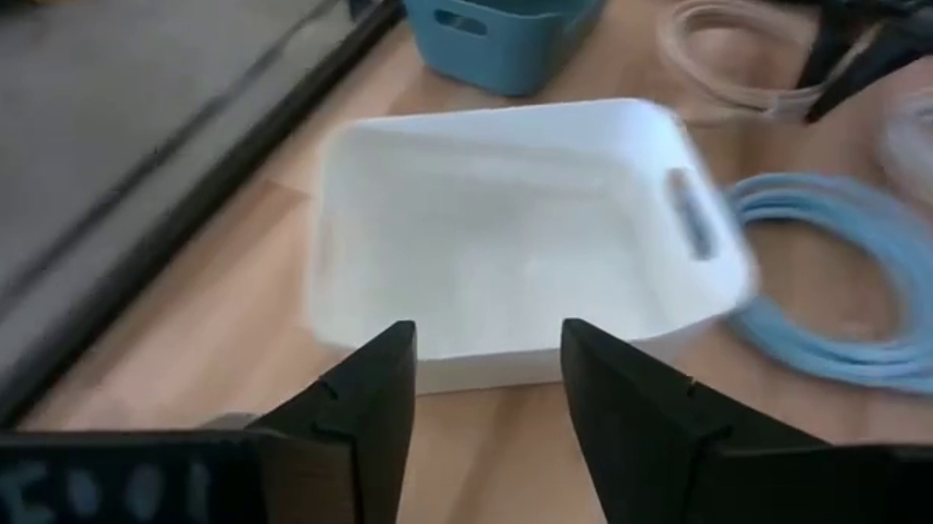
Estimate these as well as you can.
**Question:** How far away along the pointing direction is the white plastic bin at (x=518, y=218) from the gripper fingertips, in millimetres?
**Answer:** 221 millimetres

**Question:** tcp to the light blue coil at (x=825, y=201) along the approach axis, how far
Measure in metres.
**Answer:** 0.210 metres

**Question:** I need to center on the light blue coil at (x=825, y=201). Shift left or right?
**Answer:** Right

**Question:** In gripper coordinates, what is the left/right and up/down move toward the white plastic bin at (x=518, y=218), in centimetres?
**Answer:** Right 3.7 centimetres; down 3.6 centimetres

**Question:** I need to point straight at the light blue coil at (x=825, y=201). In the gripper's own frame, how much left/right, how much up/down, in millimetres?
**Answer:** Right 231 millimetres; down 21 millimetres

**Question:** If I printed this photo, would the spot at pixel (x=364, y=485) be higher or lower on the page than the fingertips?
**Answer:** Lower

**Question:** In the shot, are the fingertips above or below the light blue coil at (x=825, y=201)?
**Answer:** Below

